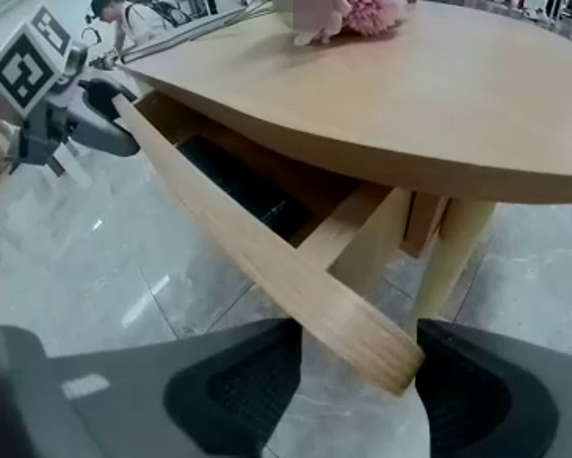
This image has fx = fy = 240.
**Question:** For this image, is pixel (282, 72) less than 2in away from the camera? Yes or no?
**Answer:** no

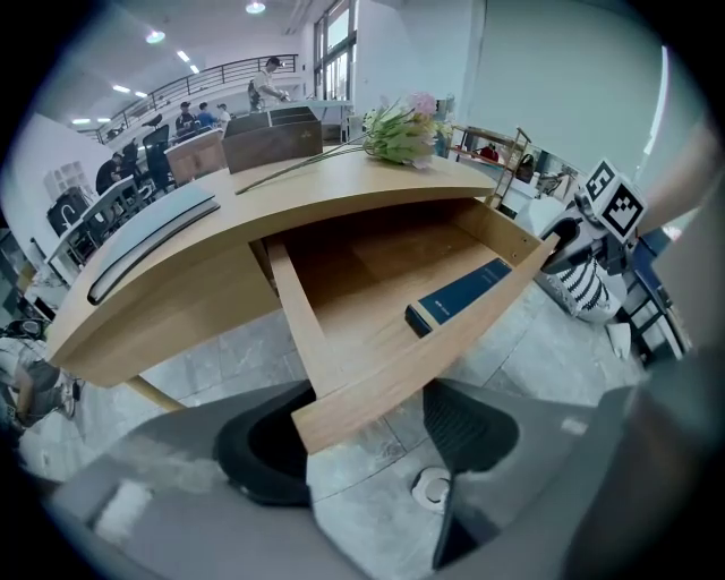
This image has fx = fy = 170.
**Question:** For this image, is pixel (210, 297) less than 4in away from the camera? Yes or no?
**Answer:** no

